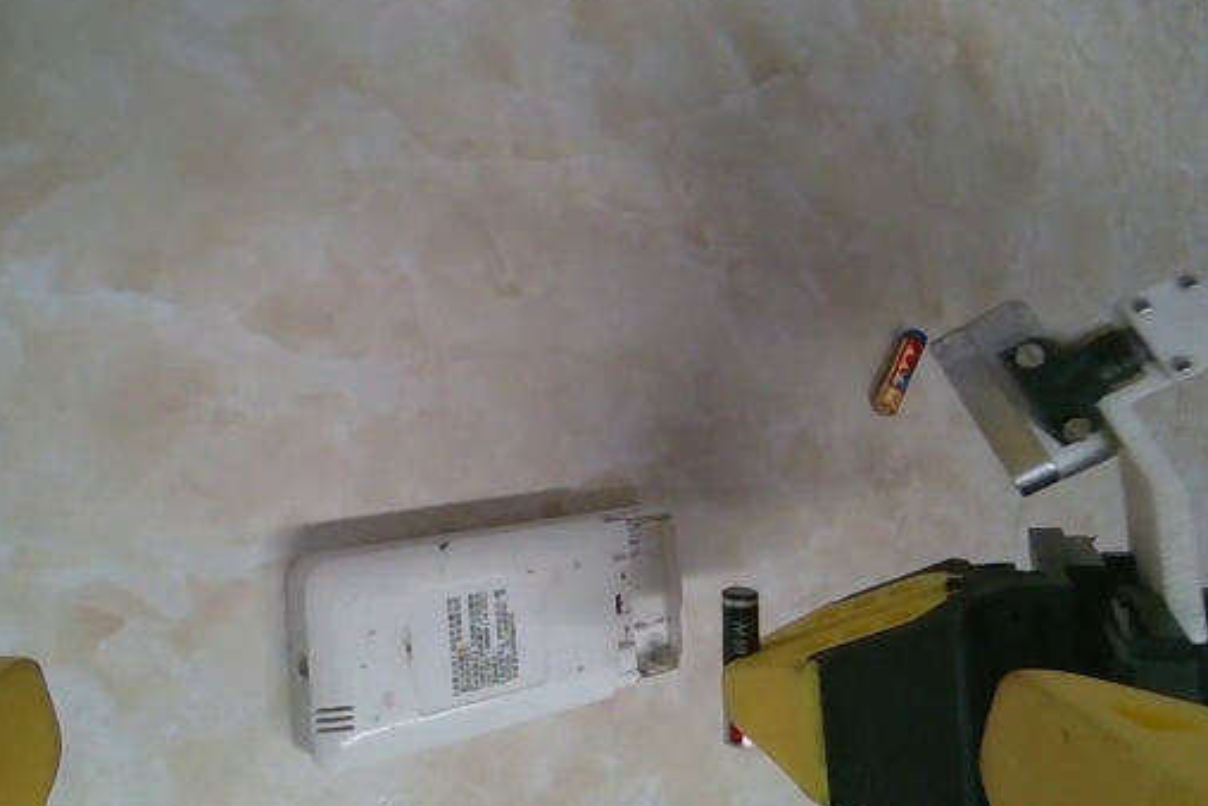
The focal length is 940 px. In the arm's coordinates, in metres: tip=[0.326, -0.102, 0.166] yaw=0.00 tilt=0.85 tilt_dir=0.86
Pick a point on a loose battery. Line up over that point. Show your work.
Loose battery: at (902, 372)
Going straight down, the gripper lands at: (123, 599)
Error right in the image ≈ 0.299 m
Error up in the image ≈ 0.080 m
Image right, in the arm's axes = (cos(yaw), sin(yaw)) = (cos(0.00), sin(0.00)) = (1.000, 0.000)
Image up, in the arm's axes = (-sin(yaw), cos(yaw)) = (0.000, 1.000)
Move = error right * image right + error up * image up = 0.299 * (1.000, 0.000) + 0.080 * (0.000, 1.000) = (0.299, 0.080) m
New position = tip + move = (0.326, -0.102) + (0.299, 0.080) = (0.625, -0.022) m
Length of the move = sqrt(0.299^2 + 0.080^2) = 0.310 m
Lined up to begin with (within 0.02 m)? 0.310 >= 0.02, so no
